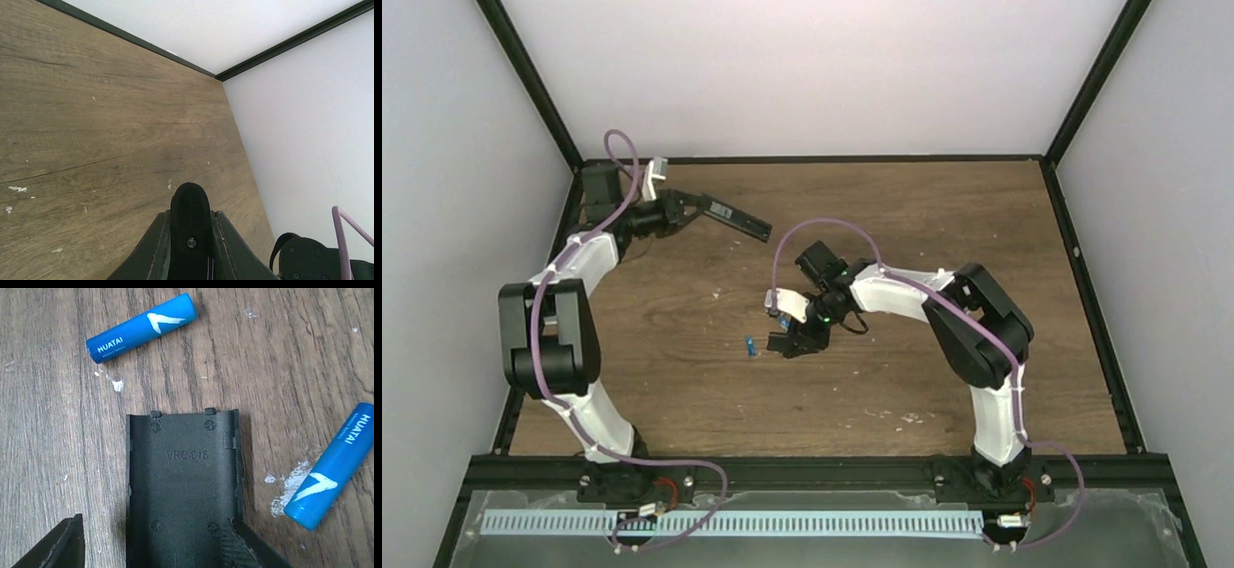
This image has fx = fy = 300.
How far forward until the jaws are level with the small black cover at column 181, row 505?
1.3 centimeters
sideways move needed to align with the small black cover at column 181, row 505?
right 0.6 centimeters
